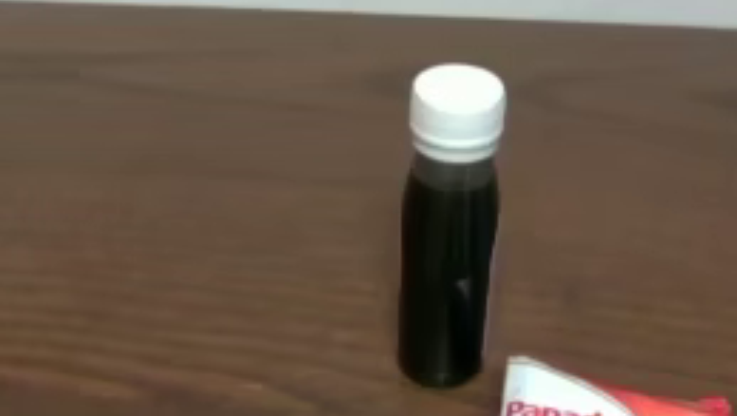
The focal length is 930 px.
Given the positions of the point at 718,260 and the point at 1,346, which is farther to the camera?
the point at 718,260

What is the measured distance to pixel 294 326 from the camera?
1.194ft

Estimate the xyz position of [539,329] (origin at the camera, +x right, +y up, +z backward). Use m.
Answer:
(0.066, -0.047, -0.364)

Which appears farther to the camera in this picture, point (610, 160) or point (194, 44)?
point (194, 44)

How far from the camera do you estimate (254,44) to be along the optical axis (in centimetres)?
57.2

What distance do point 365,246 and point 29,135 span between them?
0.658 feet

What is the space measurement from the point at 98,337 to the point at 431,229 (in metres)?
0.14

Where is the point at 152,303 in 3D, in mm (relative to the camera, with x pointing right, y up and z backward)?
(-87, -38, -375)

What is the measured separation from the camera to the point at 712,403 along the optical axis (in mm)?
287

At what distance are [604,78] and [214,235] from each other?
25.7 cm

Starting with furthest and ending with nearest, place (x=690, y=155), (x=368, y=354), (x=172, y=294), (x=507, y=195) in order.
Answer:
(x=690, y=155)
(x=507, y=195)
(x=172, y=294)
(x=368, y=354)

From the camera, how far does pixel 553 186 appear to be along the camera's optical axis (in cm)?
44.5

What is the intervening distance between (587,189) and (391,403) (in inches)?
6.54

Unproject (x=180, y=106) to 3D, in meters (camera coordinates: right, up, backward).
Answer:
(-0.103, 0.056, -0.506)

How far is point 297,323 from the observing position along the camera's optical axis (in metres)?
0.36

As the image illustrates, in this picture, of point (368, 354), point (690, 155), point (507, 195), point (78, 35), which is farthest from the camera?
point (78, 35)

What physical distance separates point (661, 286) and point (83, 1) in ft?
1.42

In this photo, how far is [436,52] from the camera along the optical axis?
56.6 centimetres

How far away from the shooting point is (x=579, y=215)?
427 mm

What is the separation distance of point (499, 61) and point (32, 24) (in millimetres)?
305

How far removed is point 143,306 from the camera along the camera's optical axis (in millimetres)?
373

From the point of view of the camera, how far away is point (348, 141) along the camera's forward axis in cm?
47.8

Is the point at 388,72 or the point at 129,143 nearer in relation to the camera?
the point at 129,143
